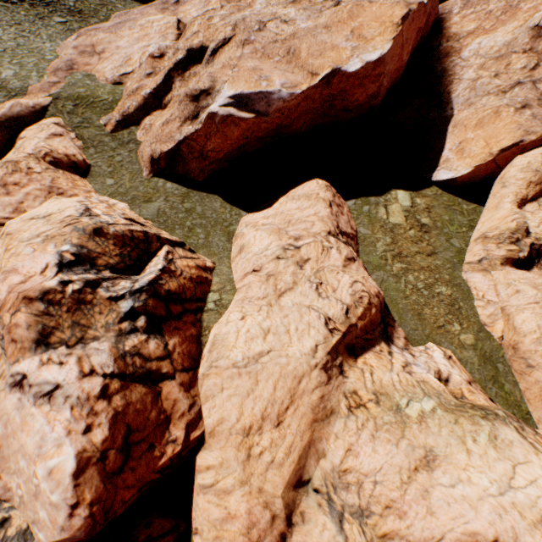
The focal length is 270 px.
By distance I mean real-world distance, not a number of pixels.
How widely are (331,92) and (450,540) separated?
30.0m

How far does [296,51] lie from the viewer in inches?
1035

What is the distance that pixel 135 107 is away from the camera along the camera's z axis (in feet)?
85.5

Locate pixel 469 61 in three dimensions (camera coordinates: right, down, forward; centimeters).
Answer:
(2334, -2463, 3184)

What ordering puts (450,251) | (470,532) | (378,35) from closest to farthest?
1. (470,532)
2. (450,251)
3. (378,35)

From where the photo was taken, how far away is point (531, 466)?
10422 millimetres

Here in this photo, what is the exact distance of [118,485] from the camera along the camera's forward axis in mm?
10477

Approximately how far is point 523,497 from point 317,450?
25.2 feet

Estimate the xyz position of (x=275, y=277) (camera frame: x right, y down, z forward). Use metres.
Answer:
(0.29, 0.39, 16.72)

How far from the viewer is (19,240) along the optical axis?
45.6ft

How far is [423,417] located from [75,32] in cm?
5472

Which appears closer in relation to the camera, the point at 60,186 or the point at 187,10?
the point at 60,186

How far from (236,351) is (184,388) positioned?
3067 mm

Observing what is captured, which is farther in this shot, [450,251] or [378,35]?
[378,35]

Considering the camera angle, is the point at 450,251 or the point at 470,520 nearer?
the point at 470,520

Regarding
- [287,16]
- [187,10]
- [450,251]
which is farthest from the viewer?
[187,10]

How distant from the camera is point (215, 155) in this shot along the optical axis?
2306cm

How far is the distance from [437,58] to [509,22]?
7206 mm

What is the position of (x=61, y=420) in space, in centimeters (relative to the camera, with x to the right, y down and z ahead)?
(-790, 563, 1021)

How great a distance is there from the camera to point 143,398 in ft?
40.2

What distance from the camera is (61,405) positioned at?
10.5m

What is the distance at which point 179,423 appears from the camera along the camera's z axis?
42.2 feet

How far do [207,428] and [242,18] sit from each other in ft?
121
